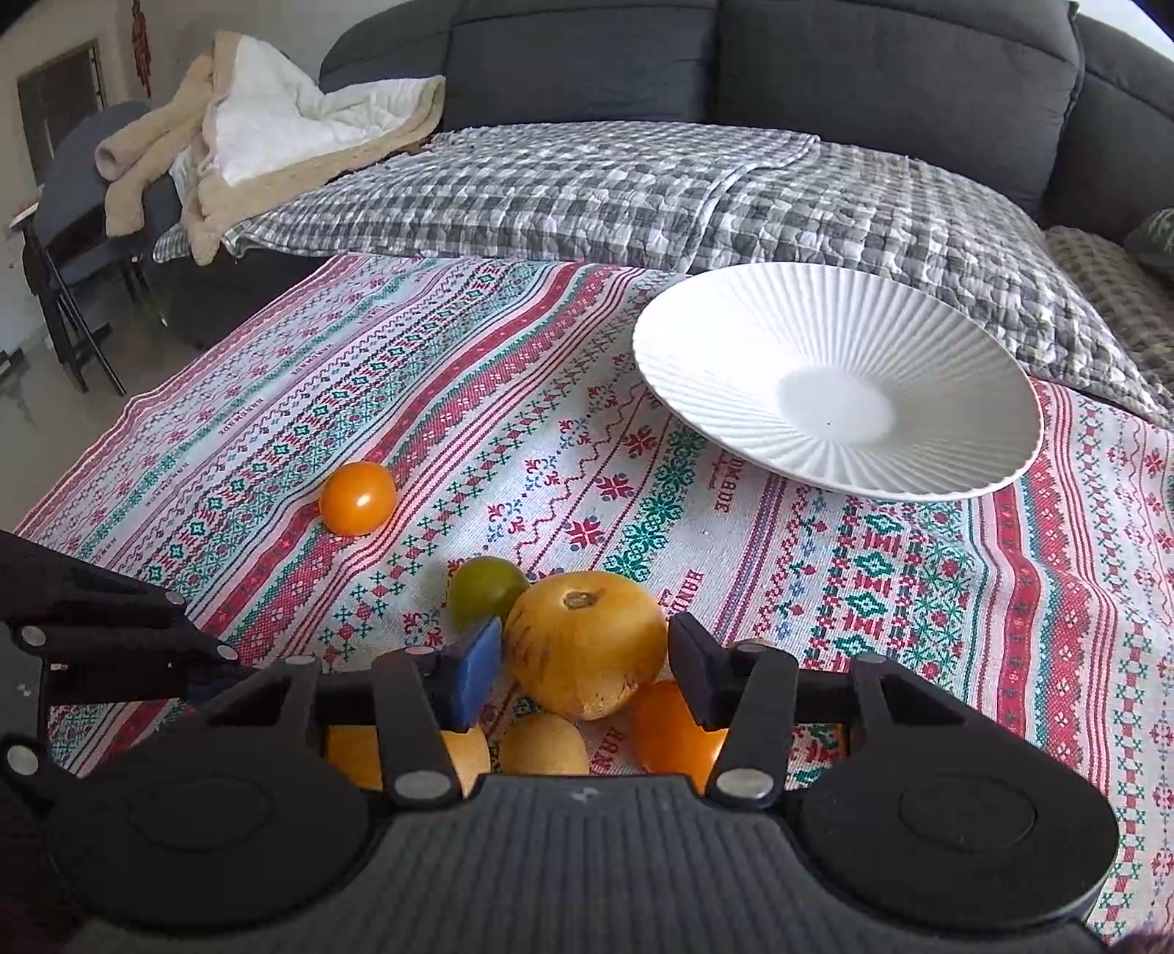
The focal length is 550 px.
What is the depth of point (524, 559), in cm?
21.2
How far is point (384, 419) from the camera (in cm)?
28.7
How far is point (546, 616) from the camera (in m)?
0.154
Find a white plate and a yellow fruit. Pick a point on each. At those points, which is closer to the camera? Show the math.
White plate: pixel (841, 379), depth ≈ 26.9 cm
Yellow fruit: pixel (585, 637), depth ≈ 14.8 cm
Comparison: 14.8 < 26.9
Answer: yellow fruit
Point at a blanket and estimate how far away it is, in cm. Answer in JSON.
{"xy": [263, 137], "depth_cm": 79.9}
